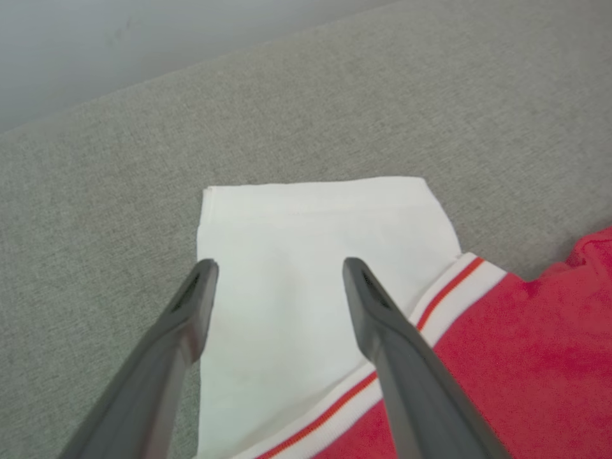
### Who's closer to the camera, the spot at (395, 260) or the spot at (396, 419)?
(A) the spot at (395, 260) (B) the spot at (396, 419)
(B) the spot at (396, 419)

### Who's closer to the camera, the spot at (531, 199) or the spot at (4, 403)?
(A) the spot at (531, 199) (B) the spot at (4, 403)
(B) the spot at (4, 403)

### Who's closer to the camera, the spot at (254, 332) or the spot at (393, 234)?
(A) the spot at (254, 332) (B) the spot at (393, 234)
(A) the spot at (254, 332)

### Find the distance between the spot at (421, 59) and the camera.
(A) 0.114 m (B) 0.222 m
(B) 0.222 m

### Give an estimate of the distance between the spot at (421, 59) and the spot at (396, 419).
(A) 0.051 m (B) 0.228 m (C) 0.138 m (D) 0.084 m
(B) 0.228 m

### Distance of the spot at (4, 403) relative to the spot at (395, 260)?
(A) 0.184 m (B) 0.129 m
(A) 0.184 m

### Find the real distance, not the image one, between the spot at (531, 199) and the spot at (393, 234).
(A) 0.091 m (B) 0.165 m
(A) 0.091 m

